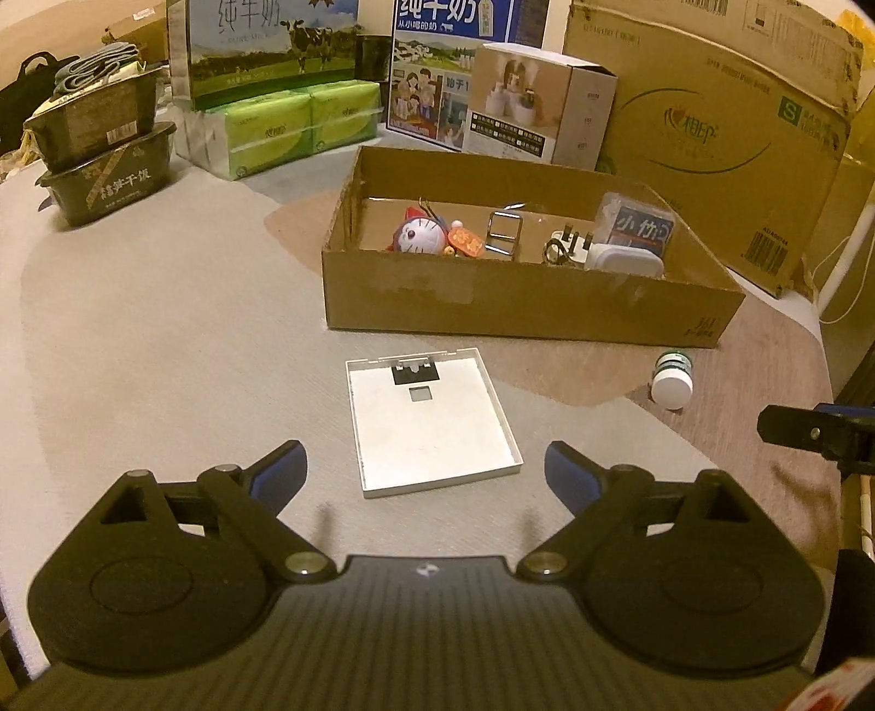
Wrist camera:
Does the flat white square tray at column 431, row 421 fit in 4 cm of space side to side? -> No
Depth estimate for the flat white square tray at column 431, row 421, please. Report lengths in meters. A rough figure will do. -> Approximately 0.23 m.
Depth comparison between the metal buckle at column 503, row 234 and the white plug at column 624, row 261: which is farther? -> It would be the metal buckle.
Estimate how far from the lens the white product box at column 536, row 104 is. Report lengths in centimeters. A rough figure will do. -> About 37 cm from the camera.
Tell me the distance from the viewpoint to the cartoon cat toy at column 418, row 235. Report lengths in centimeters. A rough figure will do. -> Roughly 29 cm.
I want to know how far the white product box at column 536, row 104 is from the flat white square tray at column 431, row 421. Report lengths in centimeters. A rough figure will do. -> My estimate is 35 cm.
